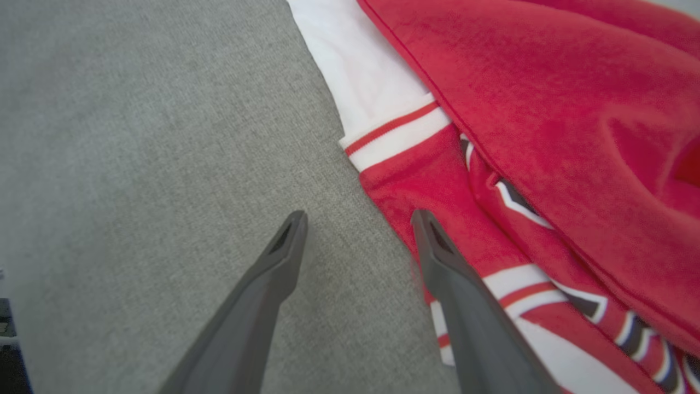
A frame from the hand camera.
Compute the depth of the garment located at (547, 110) in camera coordinates. Report lengths in meters.
Answer:
0.096 metres
Estimate the camera's range to the spot at pixel (617, 164). Report lengths in meters.
Answer:
0.081 metres
What depth would a depth sensor at the camera report for the spot at pixel (613, 58), in meters?
Answer:
0.084 metres
How far from the camera would you say the spot at pixel (64, 276) is, in meters?
Answer:
0.094 metres
How long would a straight line from the spot at pixel (617, 164) to the spot at pixel (128, 184) be, in meters?
Answer:
0.172 metres
Is the spot at pixel (583, 163) in excess of 0.04 metres from the lens? Return a boolean.
Answer:
True
